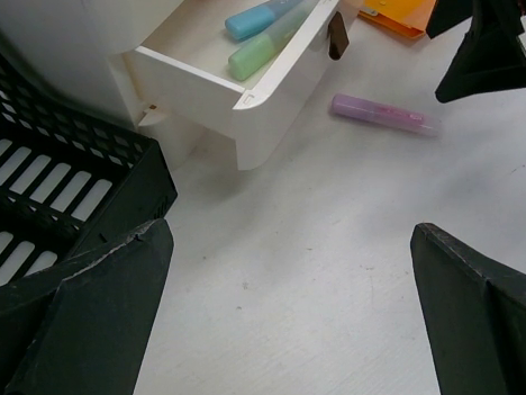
On a round trip from its current spot to the blue highlighter near column 250, row 23 and back, does the gripper's outbound leg head left in the camera view?

yes

Which sideways error, right or left from the camera's view, does the blue highlighter near column 250, row 23 have when the gripper is the reference?

left

